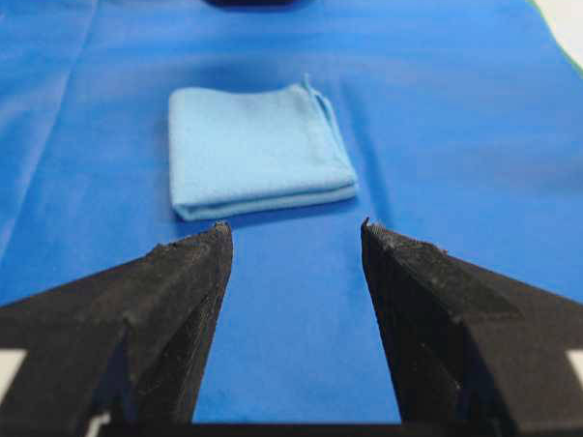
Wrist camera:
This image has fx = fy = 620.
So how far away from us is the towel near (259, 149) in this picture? about 19.8 inches
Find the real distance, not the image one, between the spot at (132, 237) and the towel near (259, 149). about 4.9 inches
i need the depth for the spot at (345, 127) about 21.5 inches
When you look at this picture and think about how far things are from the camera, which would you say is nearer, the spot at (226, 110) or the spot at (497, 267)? the spot at (497, 267)
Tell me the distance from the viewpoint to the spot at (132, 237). about 17.8 inches
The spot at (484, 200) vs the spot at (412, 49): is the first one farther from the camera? no
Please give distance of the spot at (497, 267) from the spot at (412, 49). about 11.7 inches
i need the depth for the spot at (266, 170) about 18.9 inches
